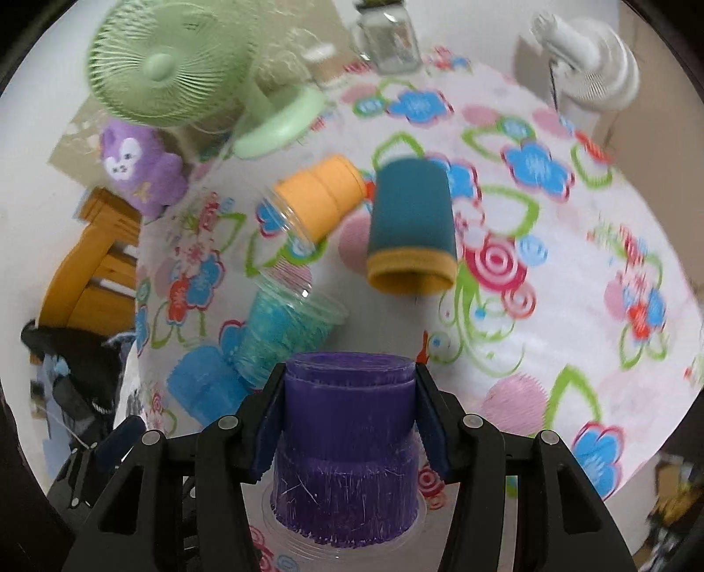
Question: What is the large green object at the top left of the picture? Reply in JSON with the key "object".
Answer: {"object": "fan"}

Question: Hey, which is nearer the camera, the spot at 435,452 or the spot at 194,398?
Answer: Closer: the spot at 435,452

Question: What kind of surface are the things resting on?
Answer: A table with a floral cloth

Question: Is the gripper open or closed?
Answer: The gripper is partly open, with its fingers on either side of an object.

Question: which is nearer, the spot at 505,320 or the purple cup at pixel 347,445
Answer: The purple cup at pixel 347,445 is nearer the lens.

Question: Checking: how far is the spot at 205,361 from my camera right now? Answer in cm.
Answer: It's roughly 20.9cm from the lens.

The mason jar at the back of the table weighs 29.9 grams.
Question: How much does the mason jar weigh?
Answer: The mason jar weighs 29.9 grams.

